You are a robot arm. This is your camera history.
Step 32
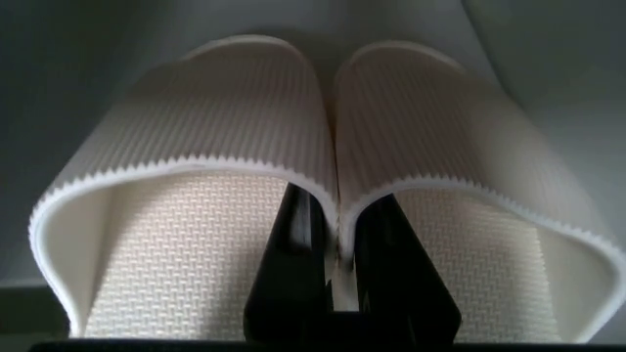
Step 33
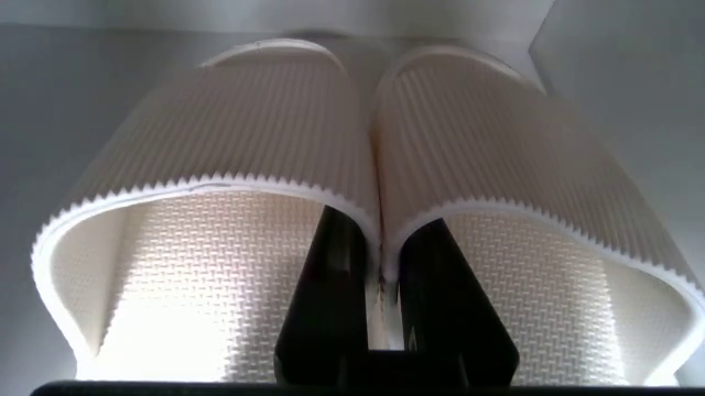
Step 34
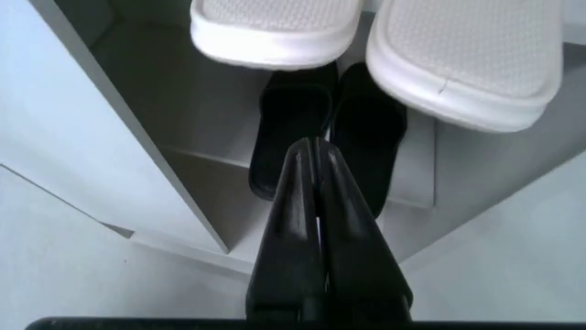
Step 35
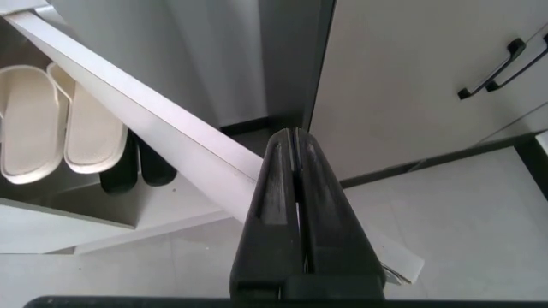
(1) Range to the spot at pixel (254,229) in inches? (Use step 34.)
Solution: The depth of the spot at pixel (254,229) is 20.8 in.
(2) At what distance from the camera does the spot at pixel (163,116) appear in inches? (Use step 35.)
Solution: The distance from the camera to the spot at pixel (163,116) is 5.9 in.
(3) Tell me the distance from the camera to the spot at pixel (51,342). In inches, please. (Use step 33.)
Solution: The distance from the camera to the spot at pixel (51,342) is 6.5 in.
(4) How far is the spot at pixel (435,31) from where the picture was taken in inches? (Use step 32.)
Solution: The distance from the camera to the spot at pixel (435,31) is 7.8 in.
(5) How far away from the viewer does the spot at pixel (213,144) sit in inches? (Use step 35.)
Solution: Relative to the camera, the spot at pixel (213,144) sits at a depth of 5.4 in.
